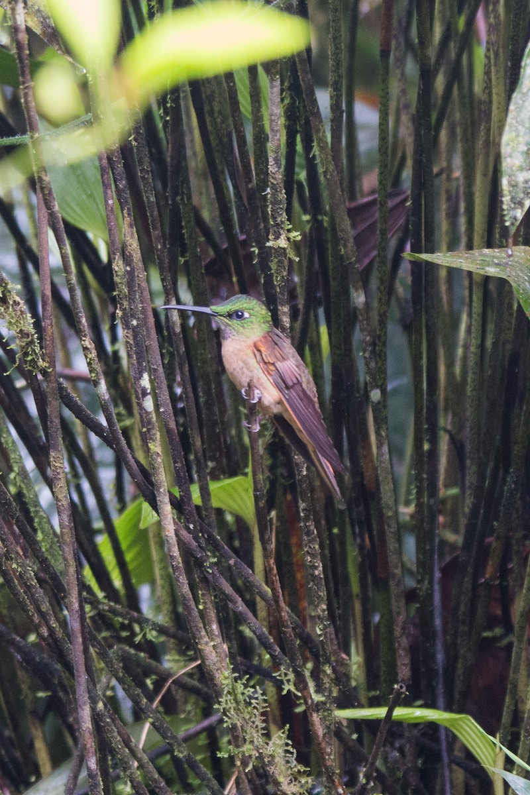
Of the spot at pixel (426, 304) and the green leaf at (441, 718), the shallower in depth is the green leaf at (441, 718).
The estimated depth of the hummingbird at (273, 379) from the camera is 52.3 centimetres.
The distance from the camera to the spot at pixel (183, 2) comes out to 45.4 centimetres.
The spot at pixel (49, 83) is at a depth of 47.5 centimetres.
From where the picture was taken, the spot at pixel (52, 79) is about 47.2 centimetres away.
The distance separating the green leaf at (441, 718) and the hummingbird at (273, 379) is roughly 17.2 centimetres.
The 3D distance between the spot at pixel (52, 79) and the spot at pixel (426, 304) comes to 18.2 centimetres.
